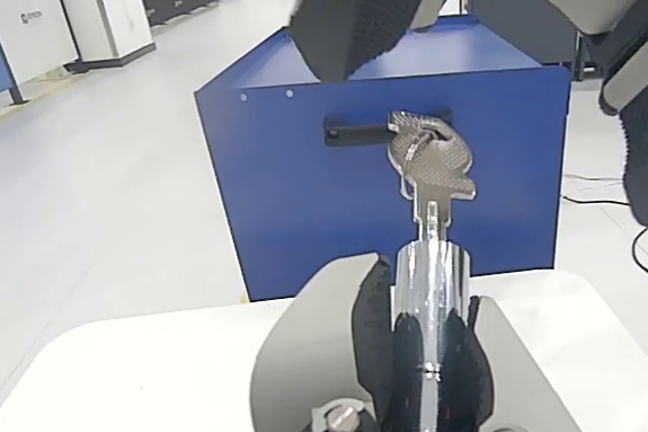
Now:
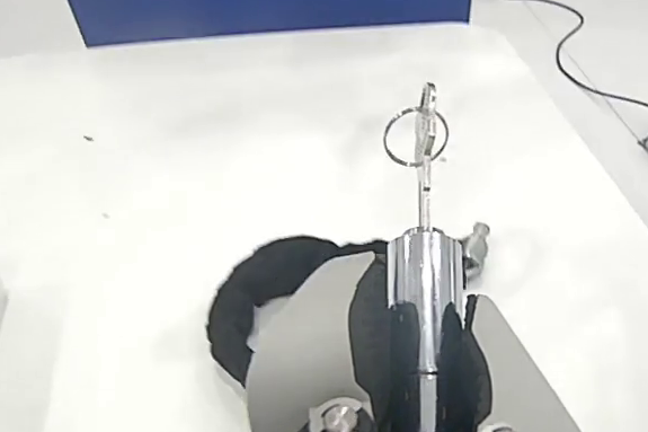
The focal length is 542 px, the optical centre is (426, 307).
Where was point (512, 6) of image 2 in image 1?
[586, 209]
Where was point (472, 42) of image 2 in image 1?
[559, 285]
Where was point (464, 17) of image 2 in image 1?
[551, 264]
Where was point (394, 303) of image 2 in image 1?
moved
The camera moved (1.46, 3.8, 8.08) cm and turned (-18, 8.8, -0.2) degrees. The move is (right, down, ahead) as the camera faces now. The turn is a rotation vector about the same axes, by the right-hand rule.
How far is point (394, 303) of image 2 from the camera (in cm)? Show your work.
Match in image 1: it moved, so can't triangulate
Depth by eye ≈ 12.5 cm
